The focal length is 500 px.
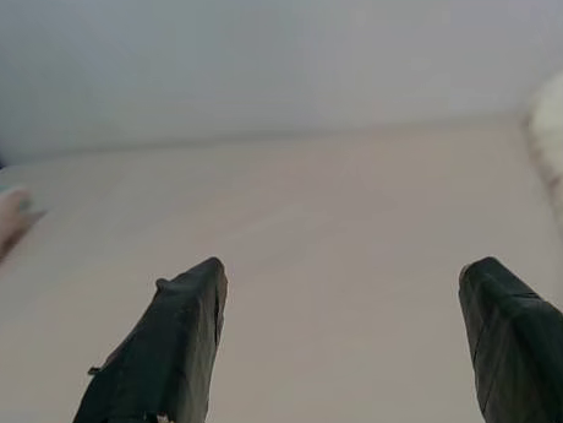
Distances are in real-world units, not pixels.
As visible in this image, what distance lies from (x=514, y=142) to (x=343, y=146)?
279 millimetres

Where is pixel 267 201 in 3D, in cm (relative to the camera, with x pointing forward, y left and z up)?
(80.3, 2.2, 1.5)

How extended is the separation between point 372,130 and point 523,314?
2.796ft

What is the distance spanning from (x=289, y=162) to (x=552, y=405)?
0.827 meters

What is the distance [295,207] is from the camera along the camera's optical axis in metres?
0.772

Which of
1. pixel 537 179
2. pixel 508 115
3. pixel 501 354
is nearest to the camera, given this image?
pixel 501 354

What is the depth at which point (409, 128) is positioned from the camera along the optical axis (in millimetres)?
881

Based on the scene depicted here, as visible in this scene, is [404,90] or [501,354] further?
[404,90]

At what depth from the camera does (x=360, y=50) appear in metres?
0.842

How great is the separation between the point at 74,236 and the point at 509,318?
2.921 feet

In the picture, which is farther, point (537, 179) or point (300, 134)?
point (300, 134)

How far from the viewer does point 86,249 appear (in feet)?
2.719

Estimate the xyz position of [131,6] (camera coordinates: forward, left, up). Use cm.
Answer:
(91.7, 27.2, 37.1)

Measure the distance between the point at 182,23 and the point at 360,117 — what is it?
36.0cm

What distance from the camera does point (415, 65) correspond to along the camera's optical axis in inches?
32.72

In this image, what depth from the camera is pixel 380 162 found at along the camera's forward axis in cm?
81.6

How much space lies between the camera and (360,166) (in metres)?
0.820

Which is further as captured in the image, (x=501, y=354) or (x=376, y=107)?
(x=376, y=107)

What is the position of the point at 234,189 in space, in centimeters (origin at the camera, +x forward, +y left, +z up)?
(85.1, 8.0, 3.7)

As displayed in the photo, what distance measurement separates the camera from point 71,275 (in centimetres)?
78.5

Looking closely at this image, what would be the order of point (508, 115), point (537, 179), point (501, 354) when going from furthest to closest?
point (508, 115), point (537, 179), point (501, 354)

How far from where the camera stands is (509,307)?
8.1 cm

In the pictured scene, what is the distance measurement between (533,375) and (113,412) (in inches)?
2.27
